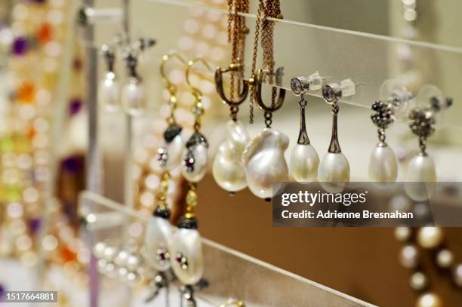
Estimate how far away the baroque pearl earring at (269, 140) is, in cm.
43.6
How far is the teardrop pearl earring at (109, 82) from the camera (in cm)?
52.8
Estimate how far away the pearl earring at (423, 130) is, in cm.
42.8
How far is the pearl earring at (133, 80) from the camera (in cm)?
51.9
